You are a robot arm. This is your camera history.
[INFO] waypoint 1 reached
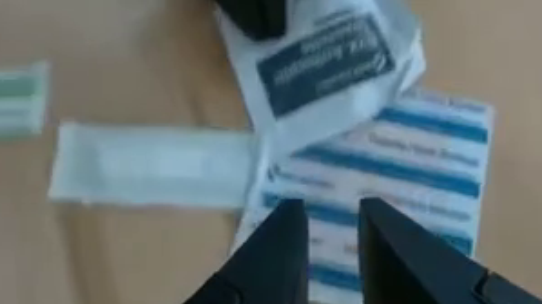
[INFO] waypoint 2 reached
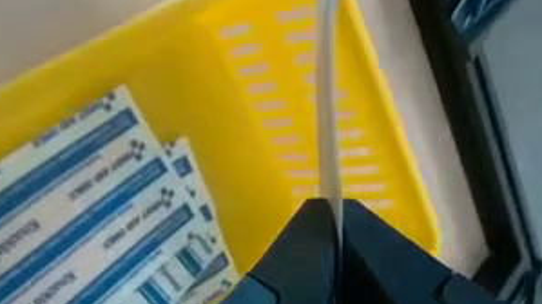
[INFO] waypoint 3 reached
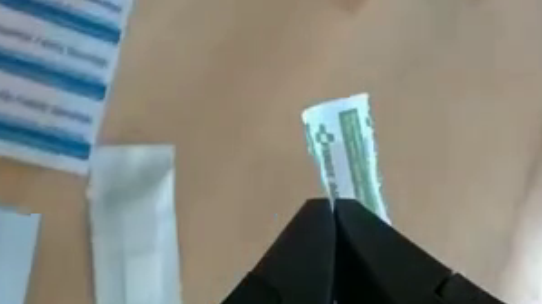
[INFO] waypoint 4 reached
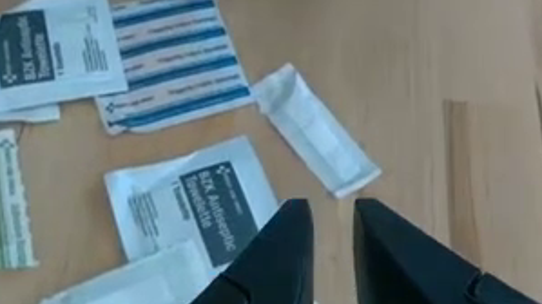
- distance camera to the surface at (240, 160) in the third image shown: 17.1 cm
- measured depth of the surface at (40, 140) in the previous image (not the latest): 14.6 cm
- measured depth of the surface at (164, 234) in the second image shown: 18.9 cm
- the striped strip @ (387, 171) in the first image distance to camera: 15.9 cm
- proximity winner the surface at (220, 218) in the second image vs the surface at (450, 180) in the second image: the surface at (220, 218) in the second image
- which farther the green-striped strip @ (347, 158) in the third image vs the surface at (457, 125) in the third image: the surface at (457, 125) in the third image
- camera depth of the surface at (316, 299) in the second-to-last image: 6.9 cm
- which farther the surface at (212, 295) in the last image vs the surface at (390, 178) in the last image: the surface at (390, 178) in the last image
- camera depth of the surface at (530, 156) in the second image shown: 207.5 cm
